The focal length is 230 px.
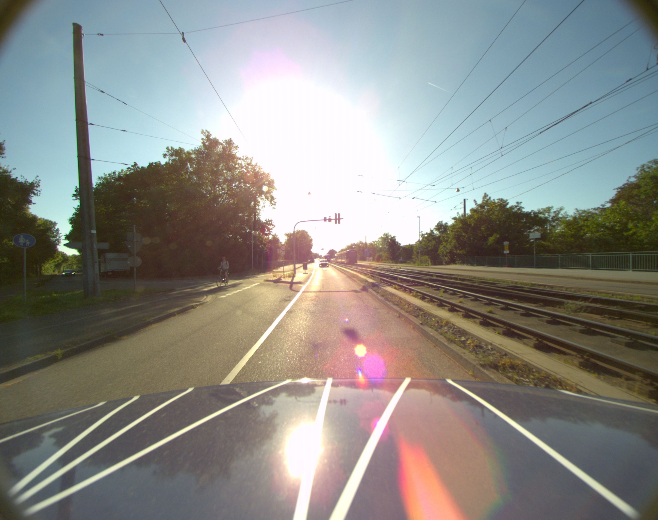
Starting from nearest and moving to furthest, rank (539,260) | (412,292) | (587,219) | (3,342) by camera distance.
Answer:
(3,342) < (412,292) < (539,260) < (587,219)

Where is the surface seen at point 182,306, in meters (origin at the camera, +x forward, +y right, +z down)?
(8.36, -5.37, 1.59)

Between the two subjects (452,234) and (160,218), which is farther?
(452,234)

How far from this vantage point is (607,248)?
23.3m

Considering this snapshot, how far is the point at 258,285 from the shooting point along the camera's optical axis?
52.1 feet

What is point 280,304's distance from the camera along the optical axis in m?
8.79

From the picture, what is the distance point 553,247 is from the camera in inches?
1174

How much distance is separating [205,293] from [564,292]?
1569 cm

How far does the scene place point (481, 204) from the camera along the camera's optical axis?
3620cm

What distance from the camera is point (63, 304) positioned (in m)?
8.80

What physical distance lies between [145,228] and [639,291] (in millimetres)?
41912

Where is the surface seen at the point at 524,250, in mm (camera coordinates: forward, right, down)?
(27888, 23469, -1438)

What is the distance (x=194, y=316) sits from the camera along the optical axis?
7299 millimetres

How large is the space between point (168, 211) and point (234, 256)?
11494mm

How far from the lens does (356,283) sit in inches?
564

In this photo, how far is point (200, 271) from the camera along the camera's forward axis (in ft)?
96.6

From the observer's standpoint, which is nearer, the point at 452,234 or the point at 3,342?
the point at 3,342

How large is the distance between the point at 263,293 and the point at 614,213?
37.6m

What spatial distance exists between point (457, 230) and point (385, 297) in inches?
1214

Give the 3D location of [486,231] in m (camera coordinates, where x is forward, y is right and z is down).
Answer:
(30.20, 20.45, -4.06)

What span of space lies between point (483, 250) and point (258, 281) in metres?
31.1

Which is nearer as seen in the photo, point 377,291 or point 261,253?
point 377,291

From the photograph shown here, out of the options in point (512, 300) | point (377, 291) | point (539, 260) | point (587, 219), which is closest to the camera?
point (512, 300)
